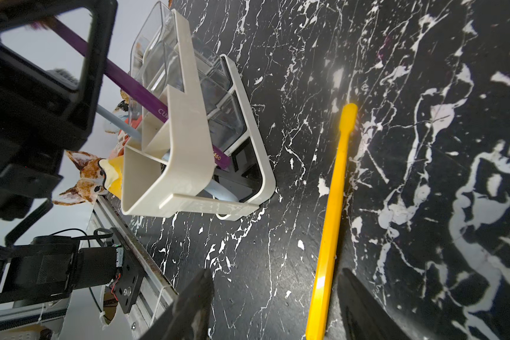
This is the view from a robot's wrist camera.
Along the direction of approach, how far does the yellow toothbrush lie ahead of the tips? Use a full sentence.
Only counting the approach direction, the yellow toothbrush is forward of the fingertip plane by 0.048 m.
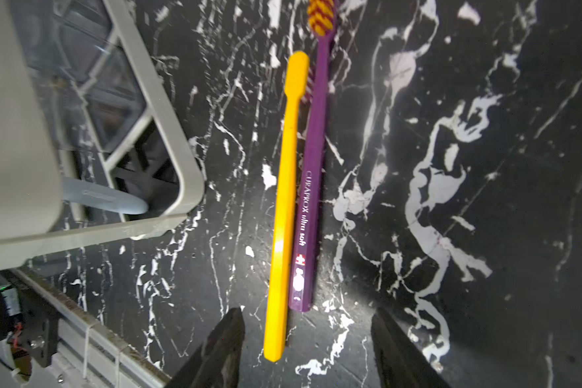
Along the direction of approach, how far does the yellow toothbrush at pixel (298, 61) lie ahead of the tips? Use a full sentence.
Only counting the approach direction, the yellow toothbrush is forward of the fingertip plane by 0.083 m.
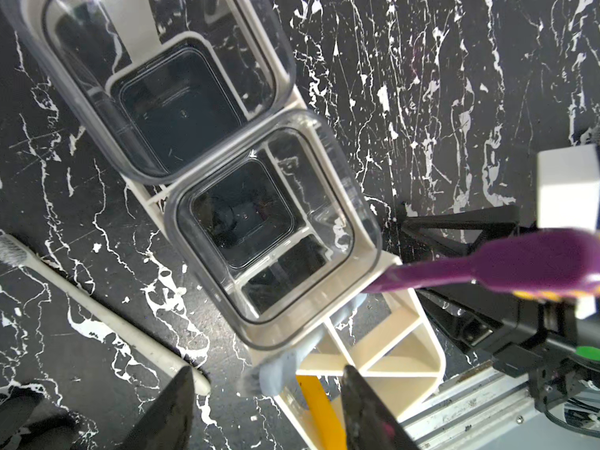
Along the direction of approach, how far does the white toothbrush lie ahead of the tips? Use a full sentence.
Only counting the approach direction, the white toothbrush is forward of the fingertip plane by 0.082 m.
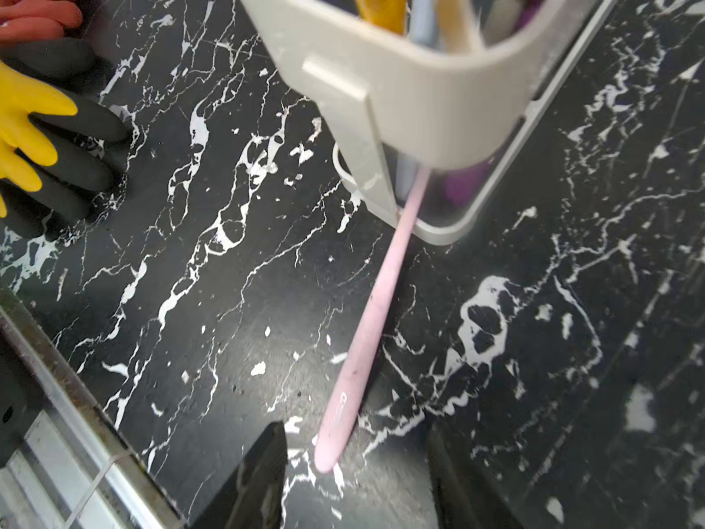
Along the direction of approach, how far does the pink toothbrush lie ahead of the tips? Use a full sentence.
Only counting the approach direction, the pink toothbrush is forward of the fingertip plane by 0.041 m.
